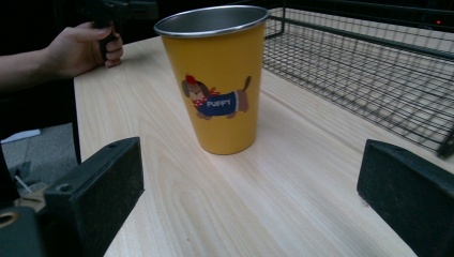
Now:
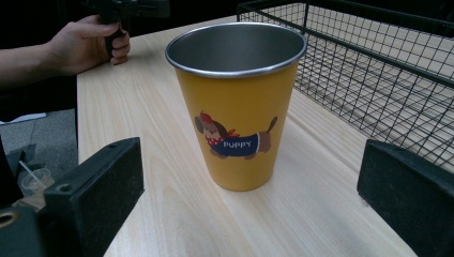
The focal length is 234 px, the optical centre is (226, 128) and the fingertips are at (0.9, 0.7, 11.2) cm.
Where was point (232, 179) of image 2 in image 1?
[218, 142]
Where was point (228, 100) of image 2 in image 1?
[207, 58]
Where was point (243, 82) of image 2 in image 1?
[219, 41]
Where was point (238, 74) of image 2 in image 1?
[213, 32]
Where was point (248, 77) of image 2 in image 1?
[222, 35]
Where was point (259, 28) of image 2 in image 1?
[233, 10]
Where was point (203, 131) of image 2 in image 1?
[189, 94]
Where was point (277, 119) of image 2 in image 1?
[251, 79]
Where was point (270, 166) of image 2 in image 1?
[252, 130]
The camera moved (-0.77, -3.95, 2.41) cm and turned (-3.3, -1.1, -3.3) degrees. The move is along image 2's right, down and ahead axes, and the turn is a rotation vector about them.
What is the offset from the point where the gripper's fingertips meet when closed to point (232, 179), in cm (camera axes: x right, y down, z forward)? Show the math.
In image 1: (218, 142)
Lens distortion: small
Corrected for the turn = (218, 142) rotated by (3.3, 1.1, 3.3) degrees = (222, 128)
Shift in y = 128 - 179 = -51 px
Pixels from centre = 128 - 128 = 0 px
Depth = (focal length · move down - pixels from centre · move ahead) / shift = (234 · (-3.95) - 0 · 2.41) / (-51) = (-924.3 - 0) / (-51) = -924.3 / (-51) = 18.1 cm
Right of the camera = (x - centre x) · depth / focal length = (232 - 226) · 18.1 / 234 = 0.5 cm
Down from the camera = (y - centre y) · depth / focal length = (179 - 128) · 18.1 / 234 = 3.9 cm
From the fingertips = (right, down, depth) - fingertips = (0.5, 3.9, 18.1) - (0.9, 0.7, 11.2) = (-0.4, 3.2, 6.9) cm
Would the fingertips close on that exact spot? no
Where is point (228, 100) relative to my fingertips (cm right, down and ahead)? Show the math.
In image 1: (207, 58)
Lens distortion: small
Corrected for the turn = (207, 58) rotated by (3.3, 1.1, 3.3) degrees = (216, 42)
Shift in y = 42 - 100 = -58 px
Pixels from centre = 42 - 128 = -86 px
Depth = (focal length · move down - pixels from centre · move ahead) / shift = (234 · (-3.95) - (-86) · 2.41) / (-58) = (-924.3 - (-207.26)) / (-58) = -717.04 / (-58) = 12.4 cm
Right of the camera = (x - centre x) · depth / focal length = (228 - 226) · 12.4 / 234 = 0.1 cm
Down from the camera = (y - centre y) · depth / focal length = (100 - 128) · 12.4 / 234 = -1.5 cm
From the fingertips = (right, down, depth) - fingertips = (0.1, -1.5, 12.4) - (0.9, 0.7, 11.2) = (-0.8, -2.2, 1.2) cm
Would the fingertips close on that exact spot? no
